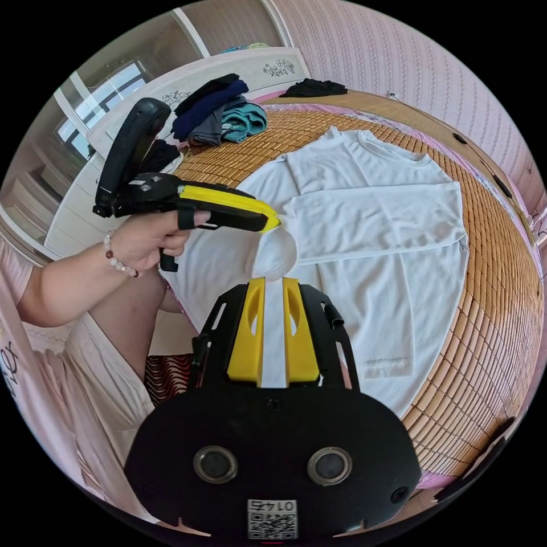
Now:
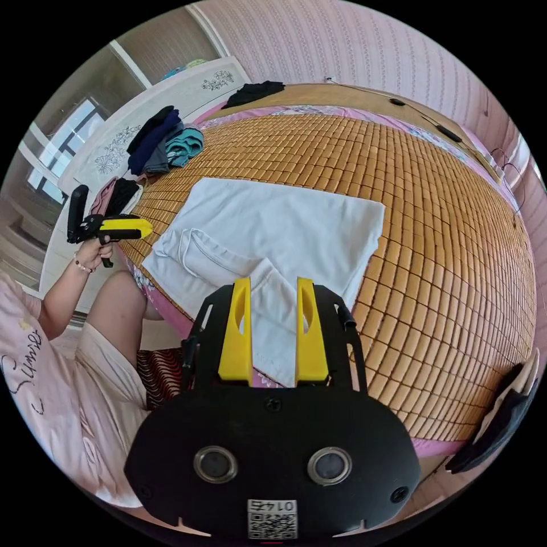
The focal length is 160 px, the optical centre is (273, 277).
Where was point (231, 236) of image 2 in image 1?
[321, 247]
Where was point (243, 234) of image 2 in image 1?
[339, 249]
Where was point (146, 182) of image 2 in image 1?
[188, 151]
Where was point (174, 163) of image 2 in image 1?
[227, 136]
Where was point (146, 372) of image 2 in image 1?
[155, 386]
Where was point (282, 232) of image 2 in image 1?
[389, 262]
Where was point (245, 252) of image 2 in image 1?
[342, 275]
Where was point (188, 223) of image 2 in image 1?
hidden
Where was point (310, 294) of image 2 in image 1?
moved
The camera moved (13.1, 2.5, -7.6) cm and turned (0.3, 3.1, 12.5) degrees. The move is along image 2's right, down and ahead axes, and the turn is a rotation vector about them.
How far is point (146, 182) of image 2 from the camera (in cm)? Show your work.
Match in image 1: (188, 151)
Lens distortion: too large to triangulate
Estimated depth ≈ 58.2 cm
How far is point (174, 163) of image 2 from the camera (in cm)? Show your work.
Match in image 1: (227, 136)
Lens distortion: too large to triangulate
Estimated depth ≈ 52.0 cm
